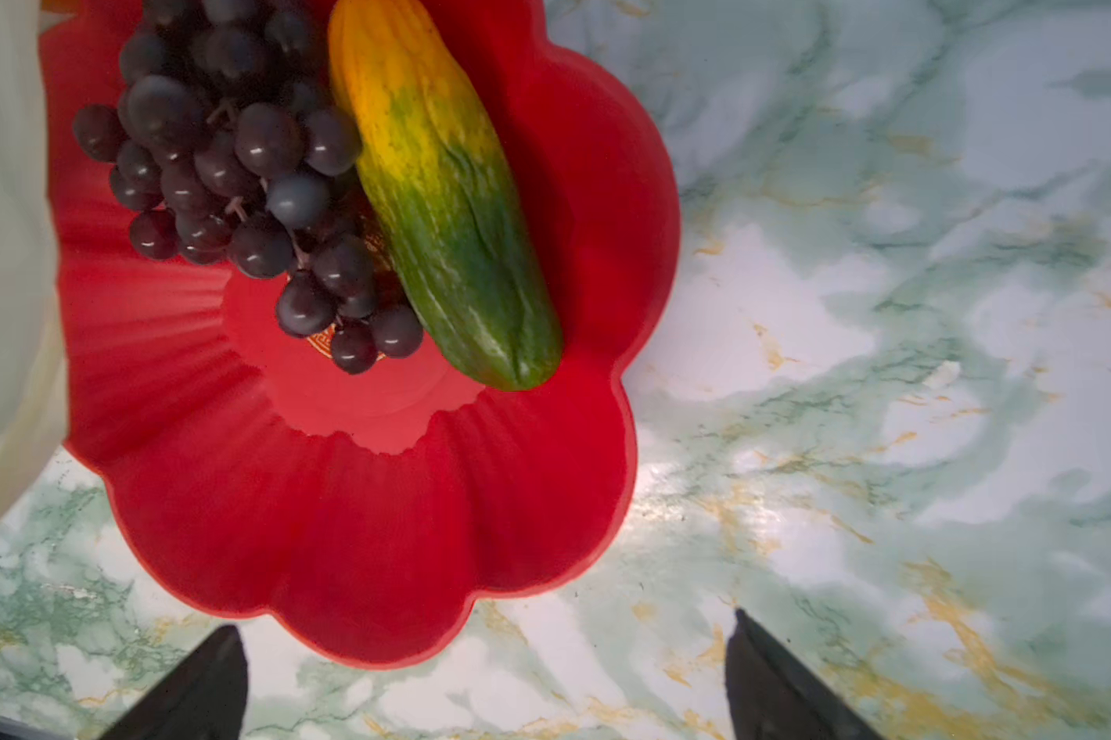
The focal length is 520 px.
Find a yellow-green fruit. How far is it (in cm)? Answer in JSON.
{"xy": [437, 195], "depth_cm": 14.9}
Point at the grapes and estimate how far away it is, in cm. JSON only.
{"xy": [235, 149], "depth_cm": 14.3}
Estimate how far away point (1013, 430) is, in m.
0.169
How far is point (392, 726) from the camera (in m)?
0.265
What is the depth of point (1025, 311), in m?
0.163
